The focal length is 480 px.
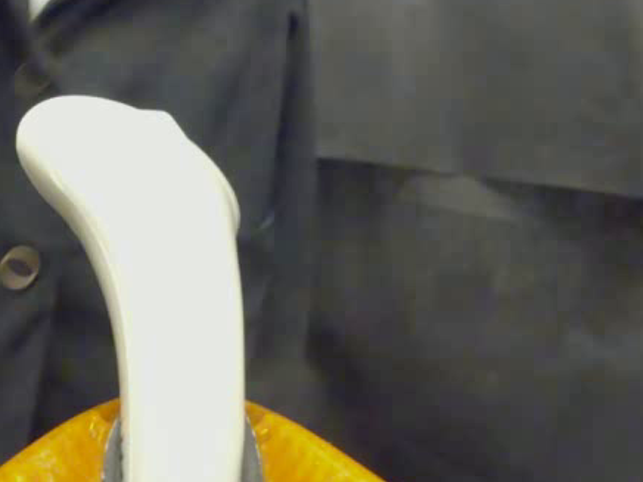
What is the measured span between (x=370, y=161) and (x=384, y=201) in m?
0.061

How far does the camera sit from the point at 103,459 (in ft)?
0.307

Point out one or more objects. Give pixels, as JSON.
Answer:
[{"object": "steamer", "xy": [158, 367]}]

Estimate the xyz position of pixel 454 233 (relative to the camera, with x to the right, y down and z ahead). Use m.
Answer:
(0.161, -0.008, 0.553)

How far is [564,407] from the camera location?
17.70 inches

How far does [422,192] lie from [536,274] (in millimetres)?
185

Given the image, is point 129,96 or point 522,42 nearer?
point 129,96

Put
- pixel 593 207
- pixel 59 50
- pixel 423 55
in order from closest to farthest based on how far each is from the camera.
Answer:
1. pixel 59 50
2. pixel 593 207
3. pixel 423 55

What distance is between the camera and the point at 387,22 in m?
0.591

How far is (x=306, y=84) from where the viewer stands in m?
0.418

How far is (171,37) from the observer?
0.281m

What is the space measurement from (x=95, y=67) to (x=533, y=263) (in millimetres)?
467

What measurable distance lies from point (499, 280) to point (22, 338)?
18.52 inches

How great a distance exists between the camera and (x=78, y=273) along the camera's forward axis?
0.852 ft

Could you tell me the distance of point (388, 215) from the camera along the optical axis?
0.616m

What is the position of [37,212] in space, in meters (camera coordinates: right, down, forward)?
(-0.162, -0.017, 0.239)

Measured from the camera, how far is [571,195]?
452 millimetres

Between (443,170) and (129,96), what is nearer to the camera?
(129,96)
